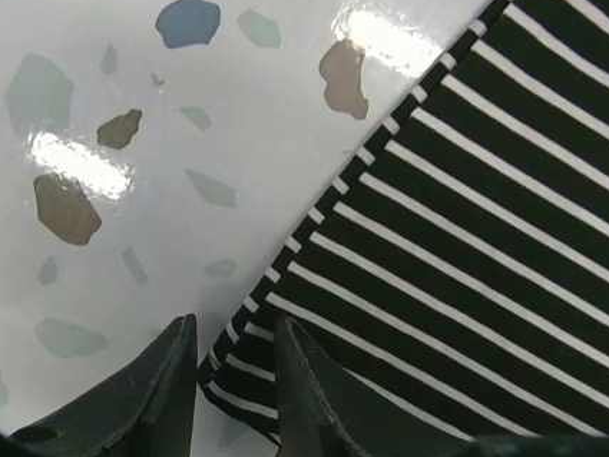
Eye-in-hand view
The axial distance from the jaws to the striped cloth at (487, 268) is 13 millimeters.
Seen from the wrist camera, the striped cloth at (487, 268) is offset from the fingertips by 68 millimeters right.
